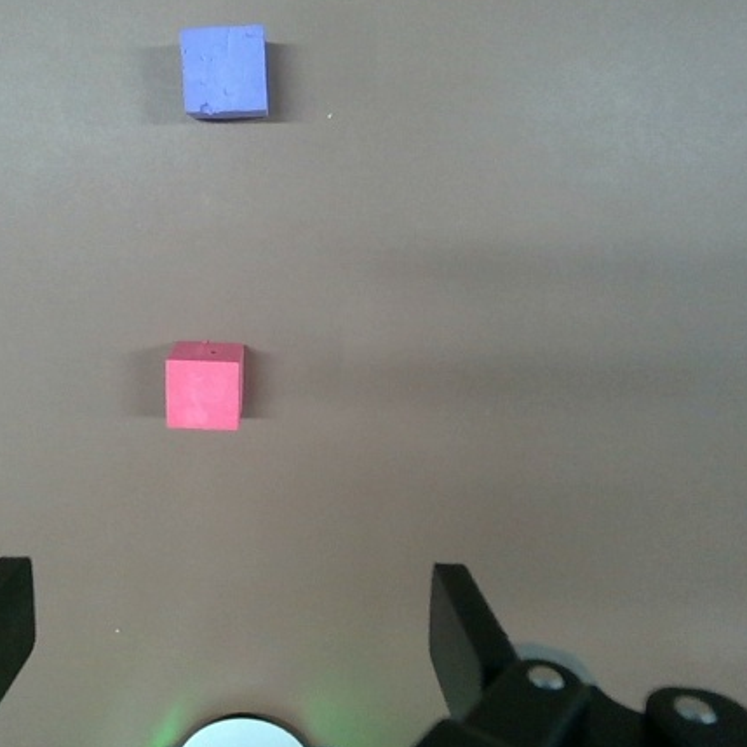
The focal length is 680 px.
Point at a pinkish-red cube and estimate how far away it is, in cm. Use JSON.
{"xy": [202, 370], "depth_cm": 54.7}
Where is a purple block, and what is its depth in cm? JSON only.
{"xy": [222, 56], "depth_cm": 48.6}
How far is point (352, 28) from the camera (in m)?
0.535
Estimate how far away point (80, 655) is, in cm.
68.5
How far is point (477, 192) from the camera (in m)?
0.566
